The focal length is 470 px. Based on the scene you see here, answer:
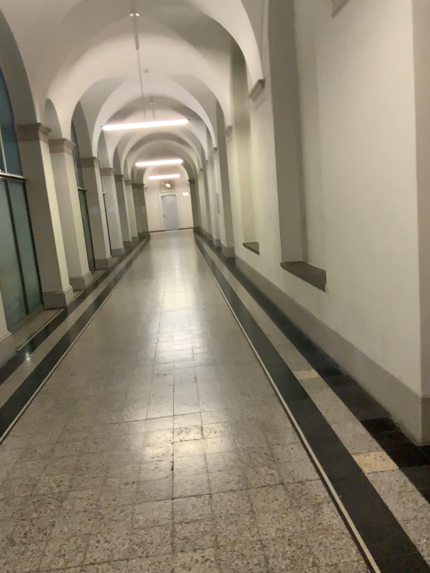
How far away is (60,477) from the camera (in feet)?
9.23

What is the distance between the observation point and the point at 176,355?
482 centimetres

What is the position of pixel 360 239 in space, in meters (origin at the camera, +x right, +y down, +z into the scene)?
(1.06, -0.29, 3.42)

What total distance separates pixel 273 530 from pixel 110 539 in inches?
30.3

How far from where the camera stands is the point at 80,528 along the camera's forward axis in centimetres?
234

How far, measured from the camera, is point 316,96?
413 centimetres

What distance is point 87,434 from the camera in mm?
3324

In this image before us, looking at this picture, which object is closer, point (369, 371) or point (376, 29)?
point (376, 29)

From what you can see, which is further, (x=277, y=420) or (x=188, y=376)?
(x=188, y=376)

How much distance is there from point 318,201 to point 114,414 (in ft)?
8.37

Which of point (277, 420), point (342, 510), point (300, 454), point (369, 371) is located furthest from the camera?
point (369, 371)

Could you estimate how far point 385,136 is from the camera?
284 cm

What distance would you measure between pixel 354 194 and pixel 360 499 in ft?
6.73

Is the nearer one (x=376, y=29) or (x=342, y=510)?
(x=342, y=510)

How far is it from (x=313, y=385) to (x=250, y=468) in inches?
48.9

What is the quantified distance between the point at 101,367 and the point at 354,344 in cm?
244

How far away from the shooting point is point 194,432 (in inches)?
127

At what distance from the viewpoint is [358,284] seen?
3.55 metres

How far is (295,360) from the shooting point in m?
4.43

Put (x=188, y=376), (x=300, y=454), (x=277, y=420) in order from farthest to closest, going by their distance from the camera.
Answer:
(x=188, y=376), (x=277, y=420), (x=300, y=454)

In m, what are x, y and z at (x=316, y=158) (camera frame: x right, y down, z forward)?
(0.92, -1.10, 4.31)

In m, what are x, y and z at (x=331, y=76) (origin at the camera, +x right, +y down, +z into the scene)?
(0.90, -1.57, 3.66)

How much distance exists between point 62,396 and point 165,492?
183 cm
